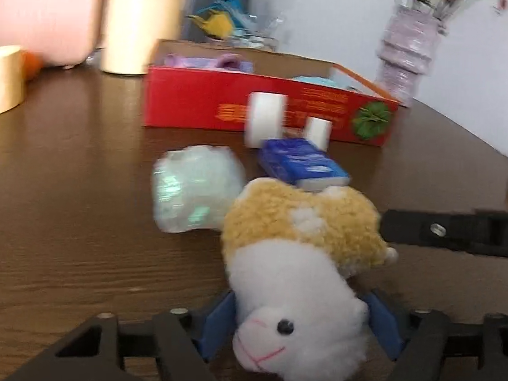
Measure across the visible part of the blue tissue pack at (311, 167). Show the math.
Actual size ~ 8.9 cm
Edges: (261, 147), (348, 183)
Size in the image = sqrt((348 - 261)**2 + (183 - 147)**2) = 94 px
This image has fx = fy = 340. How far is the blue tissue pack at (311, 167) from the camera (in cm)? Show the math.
Distance from the camera = focal length * actual size / size in the image = 340 * 8.9 / 94 = 32.2 cm
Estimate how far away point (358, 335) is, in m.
0.12
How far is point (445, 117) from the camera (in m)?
0.85
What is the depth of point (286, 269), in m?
0.14
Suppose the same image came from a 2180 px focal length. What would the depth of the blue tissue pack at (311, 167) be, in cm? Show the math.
Distance from the camera = focal length * actual size / size in the image = 2180 * 8.9 / 94 = 206.4 cm
